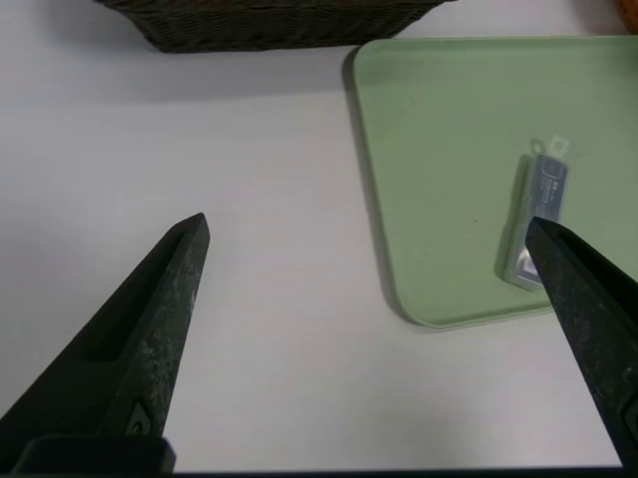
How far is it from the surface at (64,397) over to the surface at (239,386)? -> approx. 25.9 cm
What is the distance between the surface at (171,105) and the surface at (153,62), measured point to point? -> approx. 4.6 cm
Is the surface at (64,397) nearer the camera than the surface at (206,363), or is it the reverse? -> the surface at (64,397)
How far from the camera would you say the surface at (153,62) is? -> approx. 38.0 cm
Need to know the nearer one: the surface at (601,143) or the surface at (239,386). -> the surface at (239,386)
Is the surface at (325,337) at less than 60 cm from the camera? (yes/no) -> yes
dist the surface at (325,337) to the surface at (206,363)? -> approx. 9.0 cm
